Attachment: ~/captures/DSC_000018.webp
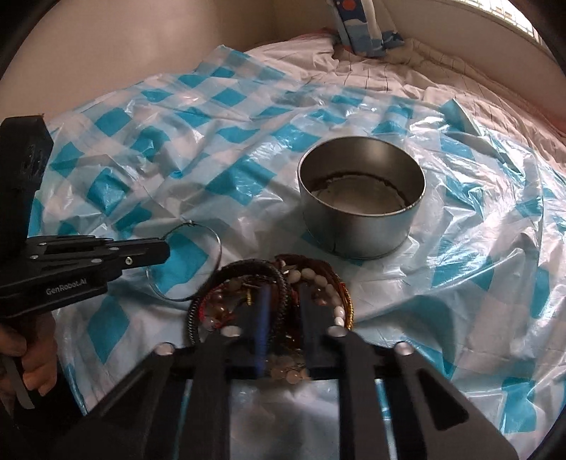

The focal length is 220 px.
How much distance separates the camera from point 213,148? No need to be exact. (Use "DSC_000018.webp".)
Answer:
About 27 cm
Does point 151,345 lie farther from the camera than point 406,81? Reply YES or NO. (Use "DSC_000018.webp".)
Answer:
NO
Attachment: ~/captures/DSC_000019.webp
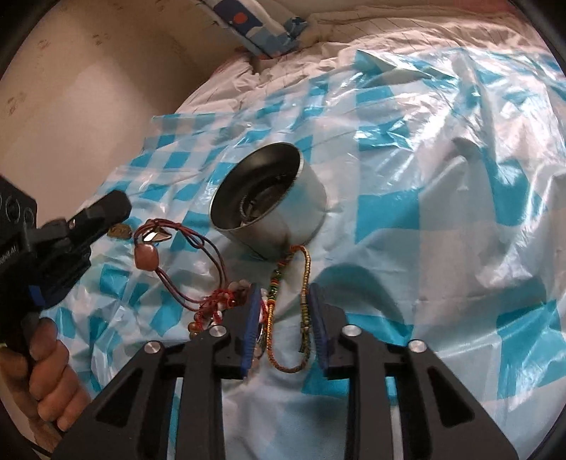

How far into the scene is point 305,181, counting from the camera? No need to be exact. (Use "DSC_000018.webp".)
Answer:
About 17 cm
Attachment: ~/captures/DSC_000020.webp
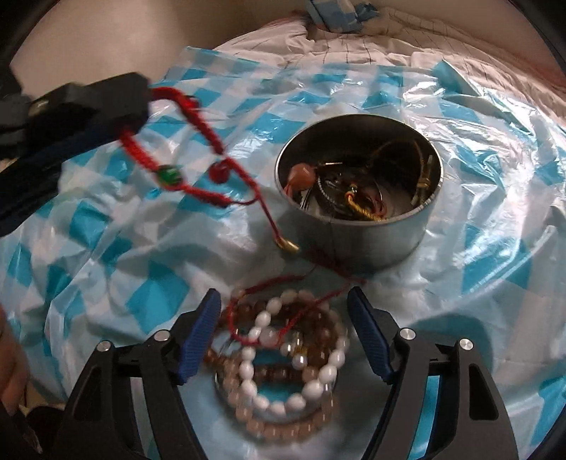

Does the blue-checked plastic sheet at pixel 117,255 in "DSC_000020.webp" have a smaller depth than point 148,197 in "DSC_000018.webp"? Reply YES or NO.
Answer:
YES
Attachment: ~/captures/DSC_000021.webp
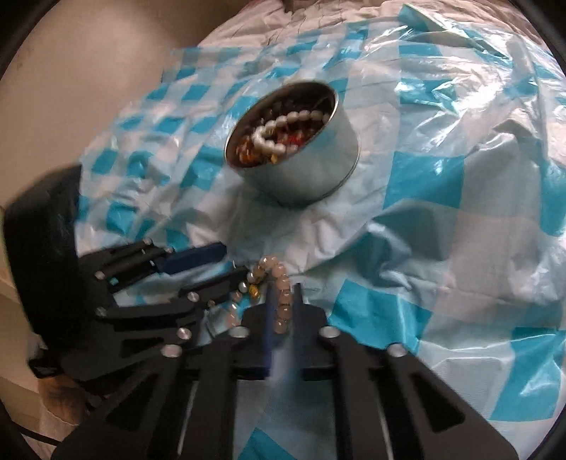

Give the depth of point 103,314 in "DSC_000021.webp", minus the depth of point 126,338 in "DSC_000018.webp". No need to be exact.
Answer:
-4 cm
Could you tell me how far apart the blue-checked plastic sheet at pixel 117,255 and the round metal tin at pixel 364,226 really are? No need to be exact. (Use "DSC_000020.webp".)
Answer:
About 25 cm
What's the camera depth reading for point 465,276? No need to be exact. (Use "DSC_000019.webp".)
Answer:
About 9 cm
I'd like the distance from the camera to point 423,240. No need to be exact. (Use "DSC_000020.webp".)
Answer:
About 12 cm
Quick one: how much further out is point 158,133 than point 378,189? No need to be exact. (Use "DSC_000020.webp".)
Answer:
About 14 cm
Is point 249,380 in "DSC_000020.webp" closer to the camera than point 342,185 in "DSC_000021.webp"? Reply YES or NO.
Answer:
YES
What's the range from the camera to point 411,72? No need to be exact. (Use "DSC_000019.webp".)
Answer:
About 22 cm
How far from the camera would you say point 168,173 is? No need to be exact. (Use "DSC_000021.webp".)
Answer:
About 30 cm
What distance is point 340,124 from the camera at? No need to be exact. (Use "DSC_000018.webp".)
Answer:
About 30 cm
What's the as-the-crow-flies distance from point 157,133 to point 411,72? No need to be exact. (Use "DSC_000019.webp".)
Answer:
About 65 cm
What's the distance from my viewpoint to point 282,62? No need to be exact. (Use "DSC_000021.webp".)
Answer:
About 30 cm
